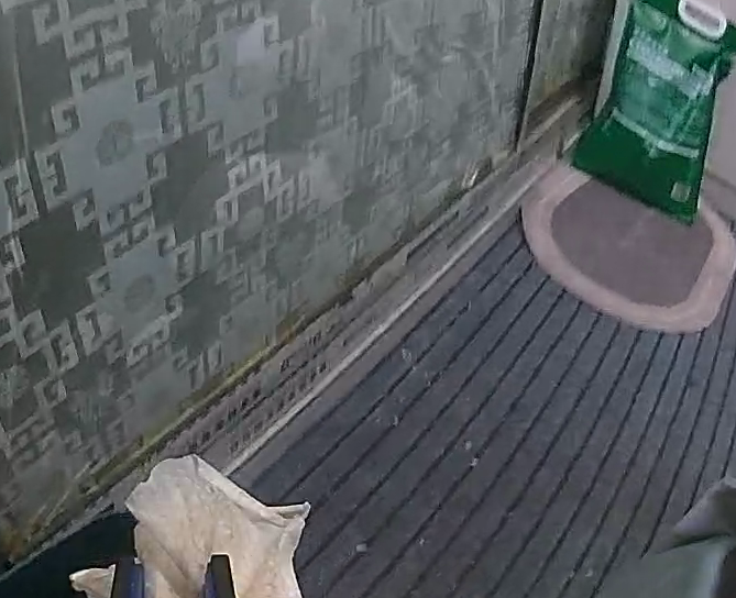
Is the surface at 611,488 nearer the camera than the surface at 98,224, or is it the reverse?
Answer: The surface at 98,224
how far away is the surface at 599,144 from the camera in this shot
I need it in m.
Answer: About 1.24 m
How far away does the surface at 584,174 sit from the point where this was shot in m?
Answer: About 1.27 m
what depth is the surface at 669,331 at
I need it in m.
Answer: About 0.97 m
